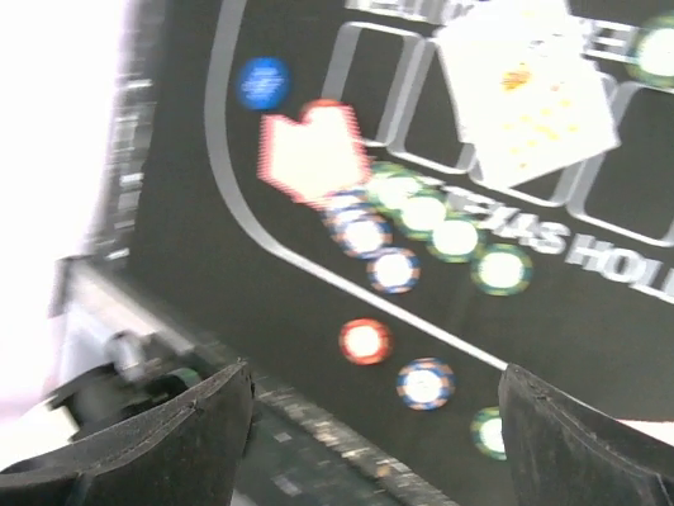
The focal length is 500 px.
[request] To centre the green chip @ (485, 428) in the photo, should the camera be panned left or right?
[reply] Right
[request] If the red chip @ (365, 339) were knocked directly away from the green chip @ (485, 428), would it slide toward the right or left edge of the picture?
[reply] Left
[request] If you convert top-origin pixel y to y-up coordinates using y' = height - y, which has the smaller y', the green chip @ (485, 428) or the red chip @ (365, 339)?
[reply] The green chip
[request] Suppose the gripper picks items starting from the bottom of the frame and working up. Which of the red chip @ (365, 339) or the green chip @ (485, 428) does it pick first?
[reply] The green chip
